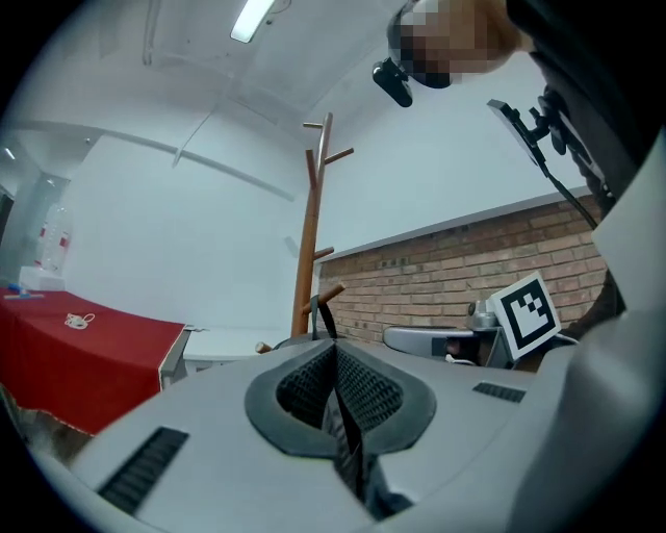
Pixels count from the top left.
Question: nearer the camera? the spot at (274,187) or the spot at (232,296)
Answer: In the comparison between the spot at (274,187) and the spot at (232,296), the closer to the camera is the spot at (232,296).

Question: in the picture how much farther away the spot at (368,293) is than the spot at (395,356)
Answer: The spot at (368,293) is farther from the camera than the spot at (395,356) by 100.0 cm.

Question: Distance of the spot at (225,277) from the lens?
Answer: The depth at the spot at (225,277) is 113.5 cm.

Question: So is the spot at (216,283) further from the camera than 54 cm, would you say? Write 1 for yes and 0 for no.
Answer: 1

Question: The spot at (385,124) is less than 60 cm from camera, true? Write 1 for yes and 0 for no.
Answer: 0

Question: Distance of the spot at (274,187) relative to the spot at (216,283)?
Answer: The direct distance between the spot at (216,283) and the spot at (274,187) works out to 108.3 cm.

